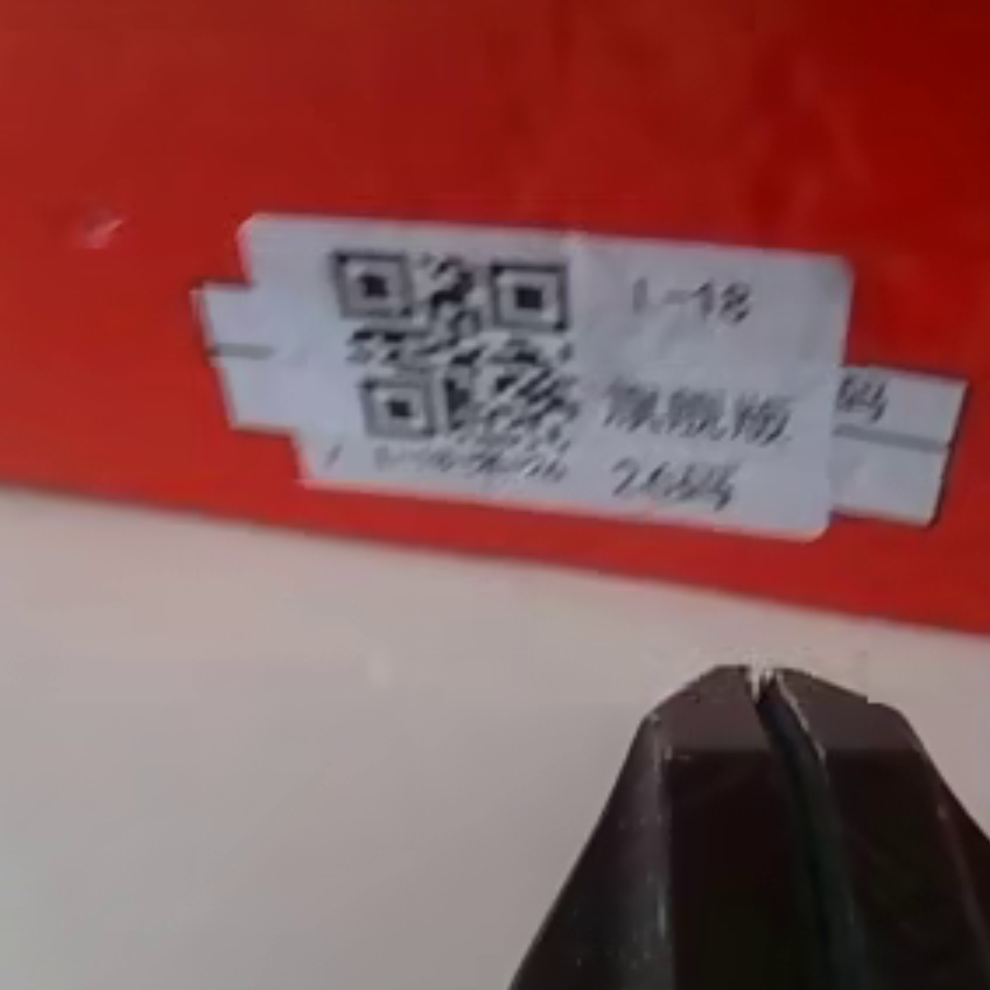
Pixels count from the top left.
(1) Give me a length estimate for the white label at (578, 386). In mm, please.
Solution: Roughly 70 millimeters at its longest.
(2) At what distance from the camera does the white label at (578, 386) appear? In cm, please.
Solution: 12.5 centimeters, roughly.
